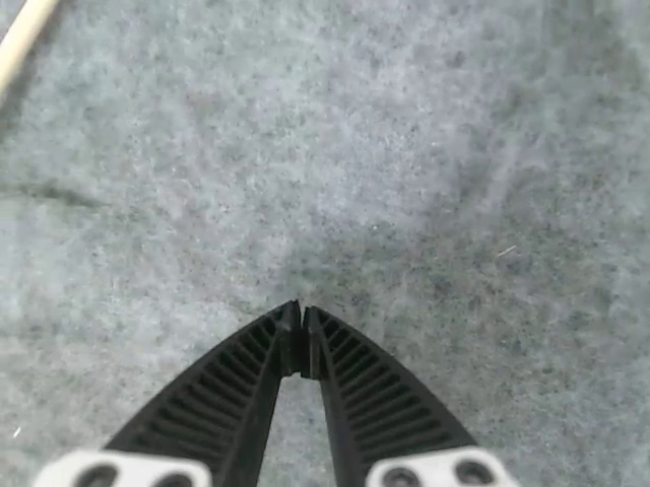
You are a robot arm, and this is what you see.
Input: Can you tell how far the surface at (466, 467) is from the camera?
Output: Approximately 0.071 metres.
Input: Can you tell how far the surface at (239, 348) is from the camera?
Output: Approximately 0.104 metres.
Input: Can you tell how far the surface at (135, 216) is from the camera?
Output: Approximately 0.129 metres.
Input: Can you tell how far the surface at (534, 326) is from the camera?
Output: Approximately 0.128 metres.
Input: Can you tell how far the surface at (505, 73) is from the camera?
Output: Approximately 0.126 metres.
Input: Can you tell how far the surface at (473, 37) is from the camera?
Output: Approximately 0.126 metres.
